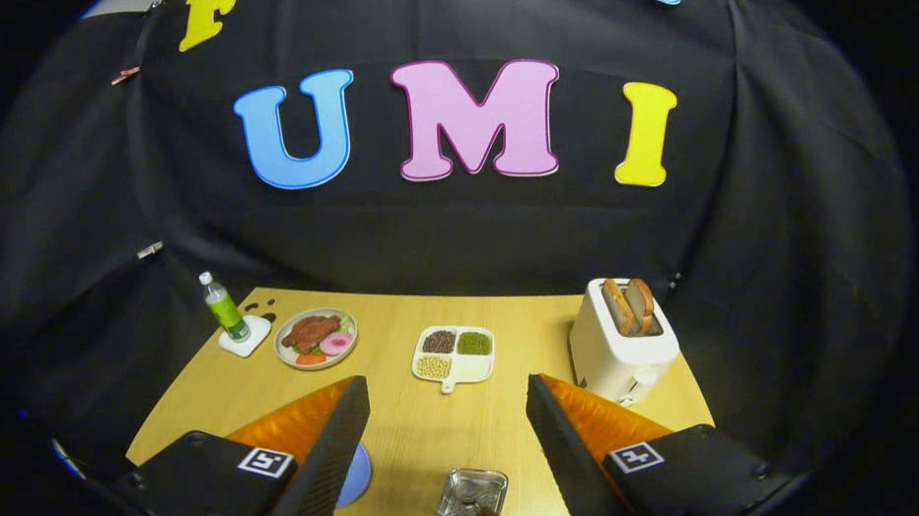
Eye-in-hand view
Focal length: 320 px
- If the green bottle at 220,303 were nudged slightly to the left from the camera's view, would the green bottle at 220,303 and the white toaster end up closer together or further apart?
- further apart
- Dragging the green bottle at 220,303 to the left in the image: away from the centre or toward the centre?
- away from the centre
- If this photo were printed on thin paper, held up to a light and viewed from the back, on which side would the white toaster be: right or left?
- left
